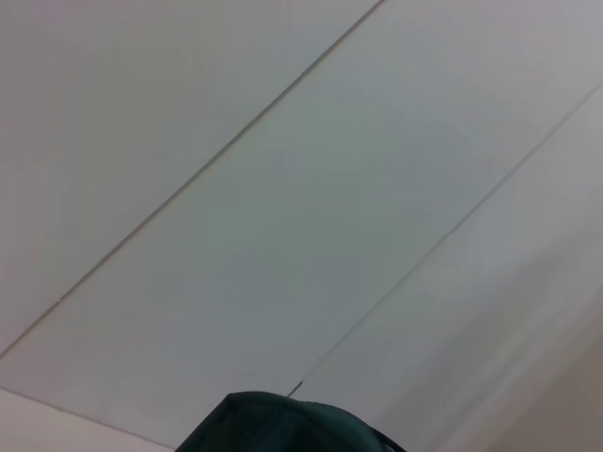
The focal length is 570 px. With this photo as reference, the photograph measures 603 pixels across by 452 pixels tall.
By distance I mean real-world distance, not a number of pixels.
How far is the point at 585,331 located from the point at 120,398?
4.230 ft

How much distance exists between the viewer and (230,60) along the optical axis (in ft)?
1.348

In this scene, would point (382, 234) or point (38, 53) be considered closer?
point (38, 53)

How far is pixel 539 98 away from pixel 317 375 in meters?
0.438

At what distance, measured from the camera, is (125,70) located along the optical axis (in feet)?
1.212

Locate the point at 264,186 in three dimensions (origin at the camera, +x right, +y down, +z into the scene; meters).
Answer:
(-0.027, -0.037, 0.500)

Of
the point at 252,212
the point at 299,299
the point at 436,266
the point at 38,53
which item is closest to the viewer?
the point at 38,53

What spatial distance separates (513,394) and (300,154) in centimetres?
112.8

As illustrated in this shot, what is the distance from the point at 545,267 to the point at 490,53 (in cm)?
56.3

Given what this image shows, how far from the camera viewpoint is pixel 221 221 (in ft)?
1.619

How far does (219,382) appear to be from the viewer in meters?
0.628

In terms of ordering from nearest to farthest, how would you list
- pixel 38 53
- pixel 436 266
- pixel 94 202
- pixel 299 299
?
1. pixel 38 53
2. pixel 94 202
3. pixel 299 299
4. pixel 436 266

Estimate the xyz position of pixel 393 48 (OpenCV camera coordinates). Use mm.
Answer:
(84, -155, 497)

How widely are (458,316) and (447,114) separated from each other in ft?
1.410

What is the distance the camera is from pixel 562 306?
1.218m

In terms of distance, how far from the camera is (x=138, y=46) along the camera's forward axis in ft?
1.202

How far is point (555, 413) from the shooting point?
1.525 meters

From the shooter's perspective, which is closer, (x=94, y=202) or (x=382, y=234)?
(x=94, y=202)

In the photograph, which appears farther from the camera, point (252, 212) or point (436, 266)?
point (436, 266)

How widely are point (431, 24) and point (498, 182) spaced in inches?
11.69

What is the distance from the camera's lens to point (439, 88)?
0.563 metres

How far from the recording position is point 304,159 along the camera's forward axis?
51.0 centimetres

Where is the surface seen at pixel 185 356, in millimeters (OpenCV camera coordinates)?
(-109, 126, 567)
